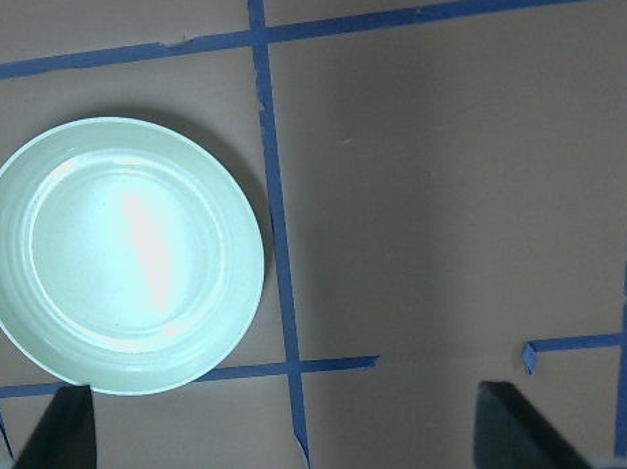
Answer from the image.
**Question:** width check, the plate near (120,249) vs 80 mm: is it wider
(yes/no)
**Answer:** Yes

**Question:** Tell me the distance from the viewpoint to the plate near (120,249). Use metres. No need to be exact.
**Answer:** 0.44 m

